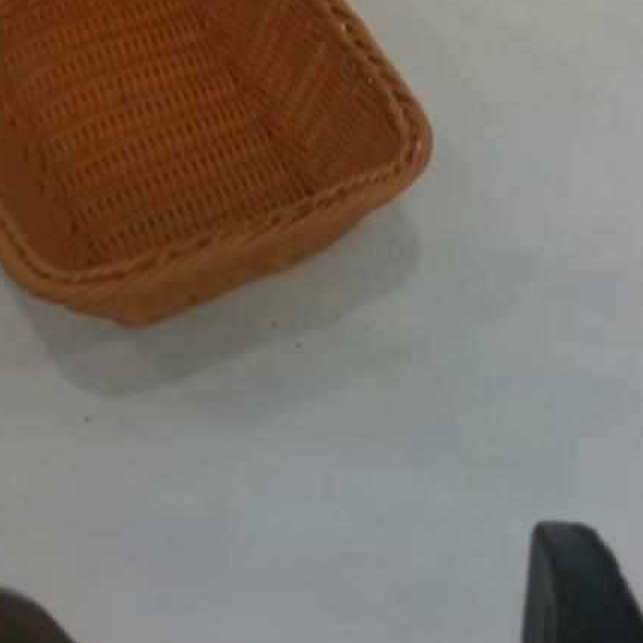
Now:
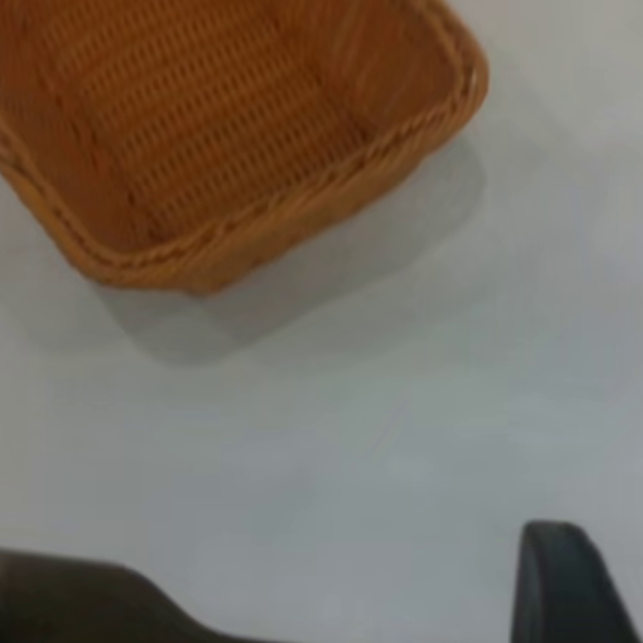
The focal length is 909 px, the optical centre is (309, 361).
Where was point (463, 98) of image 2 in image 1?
[407, 162]
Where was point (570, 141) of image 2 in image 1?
[501, 221]
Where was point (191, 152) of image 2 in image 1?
[139, 187]
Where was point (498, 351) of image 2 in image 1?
[418, 409]
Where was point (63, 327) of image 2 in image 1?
out of view
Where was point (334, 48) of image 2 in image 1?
[289, 108]
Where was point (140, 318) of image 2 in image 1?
[69, 342]
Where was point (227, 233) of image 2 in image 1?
[169, 261]
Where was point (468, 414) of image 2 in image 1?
[384, 467]
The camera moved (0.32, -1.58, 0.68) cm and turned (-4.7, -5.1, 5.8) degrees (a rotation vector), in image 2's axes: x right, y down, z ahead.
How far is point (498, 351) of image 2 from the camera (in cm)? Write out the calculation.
In image 1: (418, 409)
Lens distortion: small
Corrected for the turn = (418, 409) rotated by (4.7, 5.1, -5.8) degrees = (502, 319)
Shift in y = 319 − 351 = -32 px
Pixels from centre = 319 − 361 = -42 px
Depth = (focal length × move down − pixels from centre × move ahead) / shift = (909 × (-1.58) − (-42) × 0.68) / (-32) = (-1436.22 − (-28.56)) / (-32) = -1407.66 / (-32) = 44.0 cm
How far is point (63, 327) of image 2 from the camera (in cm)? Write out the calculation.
In image 1: out of view, so can't triangulate
Estimated depth ≈ 45.6 cm
